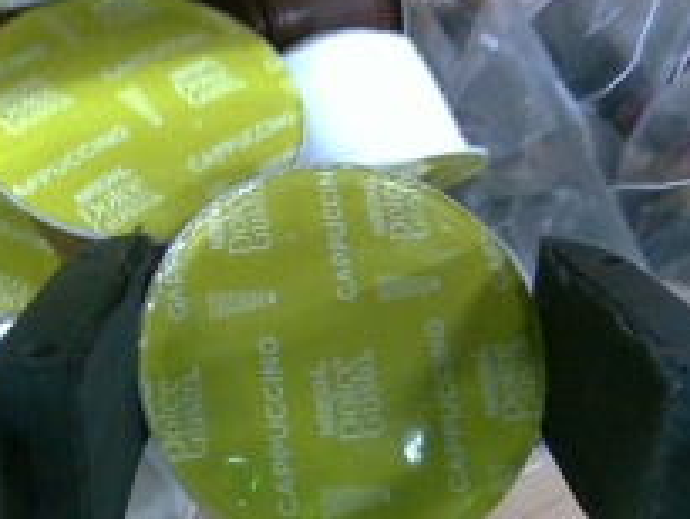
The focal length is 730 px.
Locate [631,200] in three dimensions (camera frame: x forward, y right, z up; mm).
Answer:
(157, 59, 12)

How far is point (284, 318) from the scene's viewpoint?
8.4cm

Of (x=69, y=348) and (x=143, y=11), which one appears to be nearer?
(x=69, y=348)

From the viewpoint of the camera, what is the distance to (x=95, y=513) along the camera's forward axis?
0.243 ft

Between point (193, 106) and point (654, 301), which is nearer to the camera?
point (654, 301)

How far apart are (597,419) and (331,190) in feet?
0.135

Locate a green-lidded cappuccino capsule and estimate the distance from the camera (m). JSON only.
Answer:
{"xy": [341, 362], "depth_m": 0.083}

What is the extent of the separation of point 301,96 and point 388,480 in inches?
2.65

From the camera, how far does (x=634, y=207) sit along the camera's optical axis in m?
0.157

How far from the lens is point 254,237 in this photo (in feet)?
0.284

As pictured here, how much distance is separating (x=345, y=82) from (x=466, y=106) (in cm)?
4.1

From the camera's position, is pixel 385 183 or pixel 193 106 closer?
pixel 385 183

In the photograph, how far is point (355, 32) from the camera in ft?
0.461

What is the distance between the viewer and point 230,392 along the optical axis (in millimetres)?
82

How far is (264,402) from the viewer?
0.269ft

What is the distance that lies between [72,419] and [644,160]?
0.444 ft

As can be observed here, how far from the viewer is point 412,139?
5.21 inches

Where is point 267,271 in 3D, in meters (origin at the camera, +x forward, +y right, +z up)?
(0.085, -0.009, -0.001)
